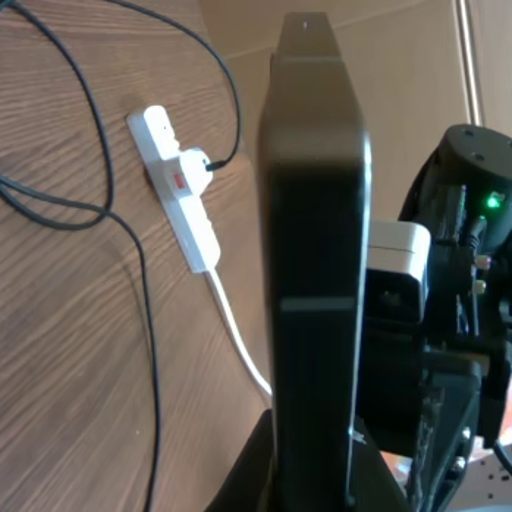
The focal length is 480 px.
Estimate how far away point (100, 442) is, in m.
0.392
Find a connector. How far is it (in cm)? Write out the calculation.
Location: (176, 166)
Edge pixels: (152, 106), (218, 259)
Size in pixels = sqrt((218 - 152)**2 + (259 - 106)**2) = 167 px
Physical size ~ 20.2 cm
Distance = focal length * physical size / size in pixels = 480 * 20.2 / 167 = 58.1 cm
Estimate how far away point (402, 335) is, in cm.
21.4
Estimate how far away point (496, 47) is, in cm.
82.8
